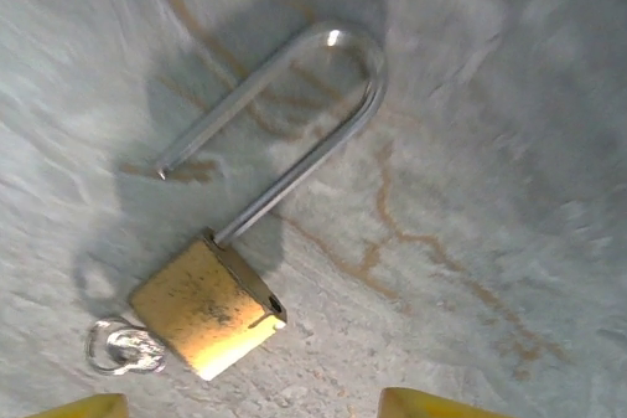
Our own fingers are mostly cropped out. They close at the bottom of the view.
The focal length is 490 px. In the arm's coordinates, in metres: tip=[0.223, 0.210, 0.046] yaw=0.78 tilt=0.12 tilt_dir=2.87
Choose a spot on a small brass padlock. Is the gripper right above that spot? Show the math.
Small brass padlock: at (205, 305)
Going straight down, the gripper lands at: (259, 347)
Error right in the picture ~ -0.013 m
Error up in the picture ~ 0.011 m
Picture right, in the arm's axes = (cos(yaw), sin(yaw)) = (cos(0.78), sin(0.78)) = (0.711, 0.703)
Picture up, in the arm's axes = (-sin(yaw), cos(yaw)) = (-0.703, 0.711)
Move = error right * picture right + error up * picture up = -0.013 * (0.711, 0.703) + 0.011 * (-0.703, 0.711) = (-0.017, -0.001) m
New position = tip + move = (0.223, 0.210) + (-0.017, -0.001) = (0.206, 0.209) m
Distance to move = sqrt((-0.017)**2 + (-0.001)**2) = 0.017 m
Lined up (within 0.02 m)? 0.017 < 0.02, so yes
